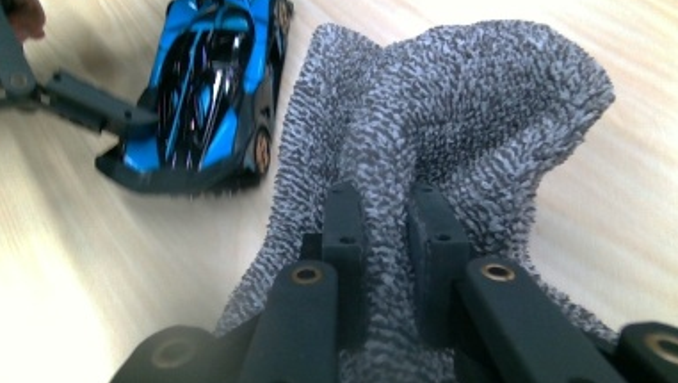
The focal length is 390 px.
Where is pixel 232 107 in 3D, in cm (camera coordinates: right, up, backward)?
(-4.9, 3.8, -17.8)

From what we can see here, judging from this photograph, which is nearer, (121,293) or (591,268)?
(591,268)

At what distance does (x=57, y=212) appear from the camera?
0.200m

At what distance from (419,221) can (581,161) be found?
5.59 inches

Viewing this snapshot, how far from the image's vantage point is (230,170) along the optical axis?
158 millimetres

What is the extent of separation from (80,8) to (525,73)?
0.305 meters

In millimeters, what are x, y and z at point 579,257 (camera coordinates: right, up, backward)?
(99, -27, -157)

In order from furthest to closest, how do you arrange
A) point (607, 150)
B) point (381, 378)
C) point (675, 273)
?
1. point (607, 150)
2. point (675, 273)
3. point (381, 378)

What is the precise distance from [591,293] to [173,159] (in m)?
0.183

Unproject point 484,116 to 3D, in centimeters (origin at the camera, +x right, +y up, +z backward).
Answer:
(3.3, 1.7, -8.5)

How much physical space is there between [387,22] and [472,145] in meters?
0.164

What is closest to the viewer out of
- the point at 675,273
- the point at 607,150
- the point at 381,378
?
the point at 381,378

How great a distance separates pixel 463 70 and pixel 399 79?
1.4cm

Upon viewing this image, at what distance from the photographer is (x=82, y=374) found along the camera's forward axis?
16.4 centimetres

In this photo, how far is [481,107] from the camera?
0.280 feet

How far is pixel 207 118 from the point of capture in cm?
17.7

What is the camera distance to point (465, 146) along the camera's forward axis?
8.7 centimetres

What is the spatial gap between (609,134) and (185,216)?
20.5 centimetres

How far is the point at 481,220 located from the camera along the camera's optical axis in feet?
0.266

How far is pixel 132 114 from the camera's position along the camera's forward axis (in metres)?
0.160

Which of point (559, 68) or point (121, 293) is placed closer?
point (559, 68)

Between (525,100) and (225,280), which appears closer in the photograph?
(525,100)

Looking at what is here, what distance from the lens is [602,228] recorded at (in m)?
0.160
